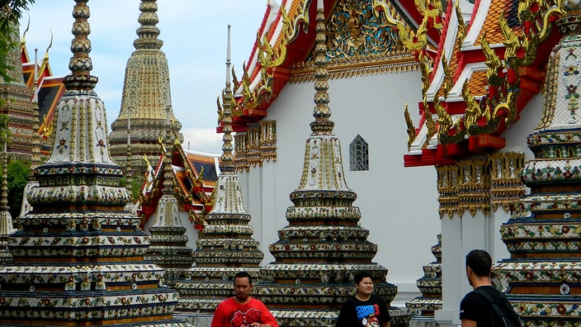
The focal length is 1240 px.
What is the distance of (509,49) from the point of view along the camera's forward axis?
12.5 m

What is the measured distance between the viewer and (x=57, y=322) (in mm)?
10531

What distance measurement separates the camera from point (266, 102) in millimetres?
22734

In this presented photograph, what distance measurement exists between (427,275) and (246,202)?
18.9ft

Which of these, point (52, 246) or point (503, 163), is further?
point (503, 163)

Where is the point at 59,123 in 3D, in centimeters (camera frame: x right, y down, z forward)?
(-211, -37, 1137)

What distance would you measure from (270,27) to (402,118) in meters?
3.95

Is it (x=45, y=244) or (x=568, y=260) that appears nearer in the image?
(x=568, y=260)

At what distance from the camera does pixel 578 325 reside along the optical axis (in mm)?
8164

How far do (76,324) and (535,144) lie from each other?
4.24 m

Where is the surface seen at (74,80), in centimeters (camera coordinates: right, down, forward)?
(-199, -77, 1145)

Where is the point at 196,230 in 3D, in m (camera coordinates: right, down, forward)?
(-2.01, 1.43, 26.56)

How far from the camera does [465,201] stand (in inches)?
567

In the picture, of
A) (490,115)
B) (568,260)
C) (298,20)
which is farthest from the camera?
(298,20)

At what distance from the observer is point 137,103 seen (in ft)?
152

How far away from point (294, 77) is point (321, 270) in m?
8.64

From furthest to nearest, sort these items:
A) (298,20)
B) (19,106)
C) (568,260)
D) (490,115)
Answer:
(19,106) → (298,20) → (490,115) → (568,260)

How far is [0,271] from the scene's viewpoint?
36.0ft

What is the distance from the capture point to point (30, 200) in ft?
36.7

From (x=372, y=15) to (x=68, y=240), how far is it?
11802 millimetres

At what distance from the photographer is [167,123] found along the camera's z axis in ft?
91.1

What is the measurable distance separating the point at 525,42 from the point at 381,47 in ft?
30.5

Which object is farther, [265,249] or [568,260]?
[265,249]
